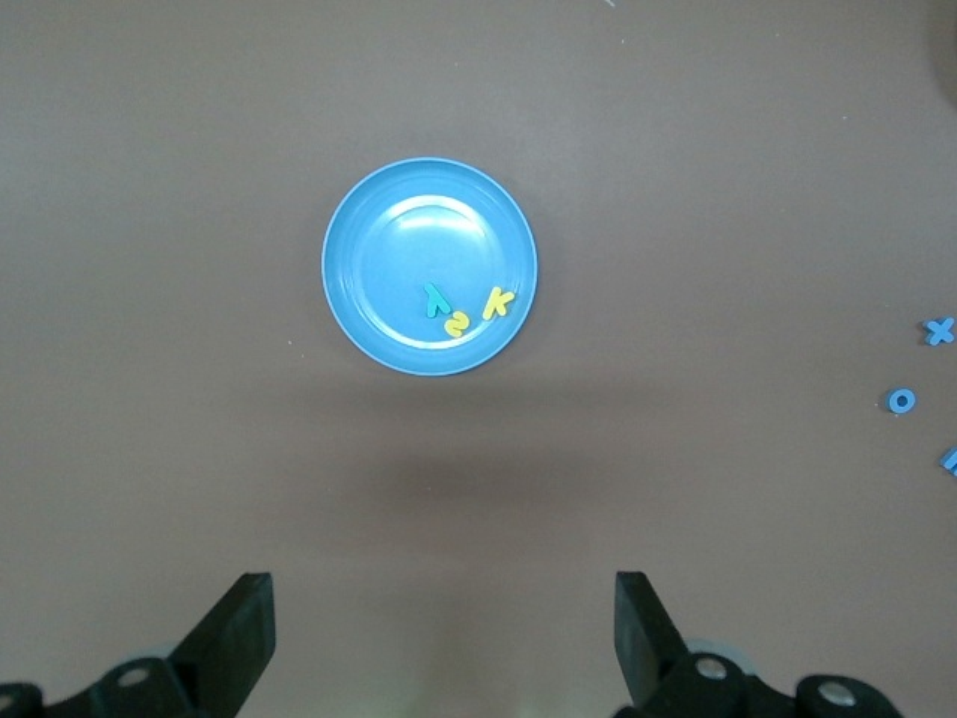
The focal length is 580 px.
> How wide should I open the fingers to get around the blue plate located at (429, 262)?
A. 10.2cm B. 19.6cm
B.
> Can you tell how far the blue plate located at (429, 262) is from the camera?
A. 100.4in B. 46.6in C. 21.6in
C.
